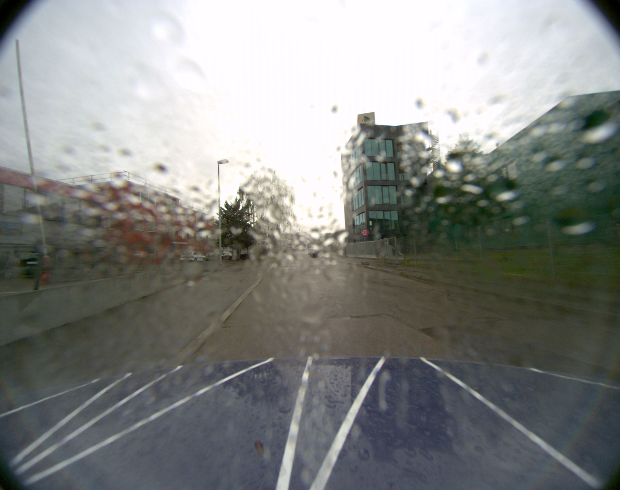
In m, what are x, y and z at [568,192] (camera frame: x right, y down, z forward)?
(14.33, -3.04, 12.12)

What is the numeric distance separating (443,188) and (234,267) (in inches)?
688

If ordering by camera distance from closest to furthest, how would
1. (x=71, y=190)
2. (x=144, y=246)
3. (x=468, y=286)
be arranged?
(x=468, y=286), (x=71, y=190), (x=144, y=246)

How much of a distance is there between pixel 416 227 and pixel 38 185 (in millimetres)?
41646

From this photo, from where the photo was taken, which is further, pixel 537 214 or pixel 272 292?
pixel 537 214

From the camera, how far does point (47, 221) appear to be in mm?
15030

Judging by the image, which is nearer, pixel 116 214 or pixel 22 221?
pixel 22 221

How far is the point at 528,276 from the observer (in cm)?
835

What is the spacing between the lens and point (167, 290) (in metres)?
8.43

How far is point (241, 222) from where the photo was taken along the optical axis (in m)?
28.6

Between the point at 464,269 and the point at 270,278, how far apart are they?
10263 mm

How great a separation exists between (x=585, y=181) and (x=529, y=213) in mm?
3445

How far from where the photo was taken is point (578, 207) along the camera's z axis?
11.7 metres

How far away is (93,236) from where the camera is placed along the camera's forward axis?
1771 centimetres

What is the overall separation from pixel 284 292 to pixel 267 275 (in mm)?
6103

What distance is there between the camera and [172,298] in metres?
7.47

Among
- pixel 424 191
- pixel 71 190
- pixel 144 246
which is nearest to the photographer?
pixel 71 190

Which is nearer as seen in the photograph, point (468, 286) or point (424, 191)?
point (468, 286)

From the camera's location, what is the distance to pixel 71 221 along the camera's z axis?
18652mm

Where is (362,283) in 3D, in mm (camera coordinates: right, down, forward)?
(2377, 1679, 10198)

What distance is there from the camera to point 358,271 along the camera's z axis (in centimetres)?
1490

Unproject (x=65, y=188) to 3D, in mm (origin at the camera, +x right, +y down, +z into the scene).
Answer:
(-18144, -4316, 16067)

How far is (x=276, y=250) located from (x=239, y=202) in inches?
1948
